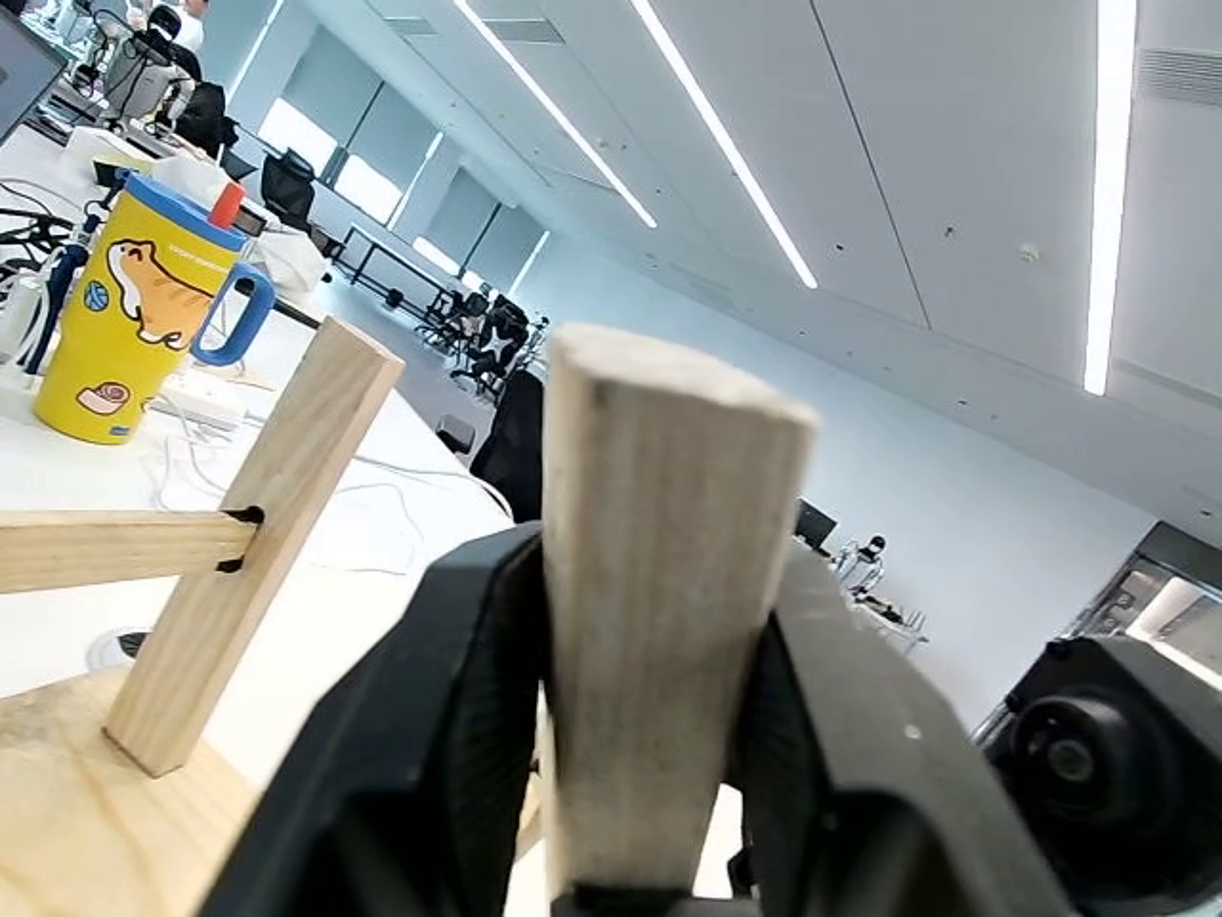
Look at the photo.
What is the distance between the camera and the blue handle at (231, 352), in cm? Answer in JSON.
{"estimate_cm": 55.2}
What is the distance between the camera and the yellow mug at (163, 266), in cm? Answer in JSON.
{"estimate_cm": 44.4}
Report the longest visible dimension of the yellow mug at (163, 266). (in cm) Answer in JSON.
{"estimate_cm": 20.5}
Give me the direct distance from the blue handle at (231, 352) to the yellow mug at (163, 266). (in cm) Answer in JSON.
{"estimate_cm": 11.6}
